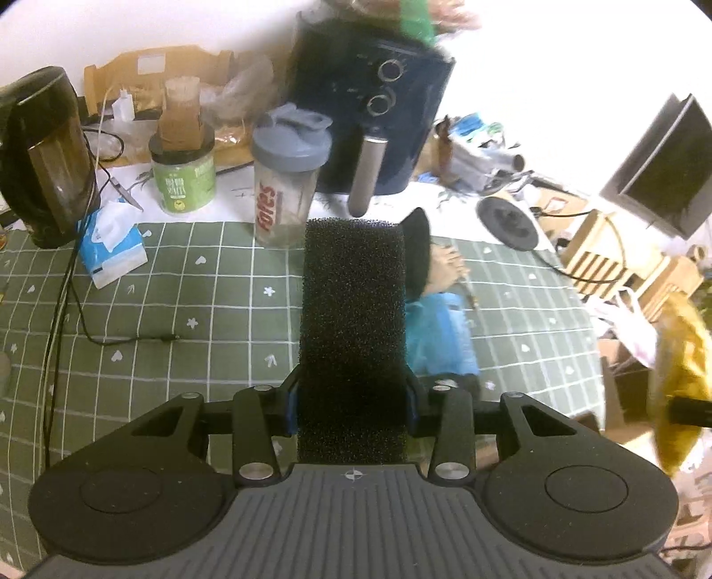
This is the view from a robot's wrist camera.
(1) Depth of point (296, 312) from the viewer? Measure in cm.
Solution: 40.9cm
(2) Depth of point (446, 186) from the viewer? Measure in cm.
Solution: 65.0cm
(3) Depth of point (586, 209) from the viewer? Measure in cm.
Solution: 106.5cm
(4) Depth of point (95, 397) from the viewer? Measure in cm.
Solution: 28.2cm
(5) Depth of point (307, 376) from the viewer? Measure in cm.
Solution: 11.6cm
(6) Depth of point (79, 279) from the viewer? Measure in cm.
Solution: 34.6cm
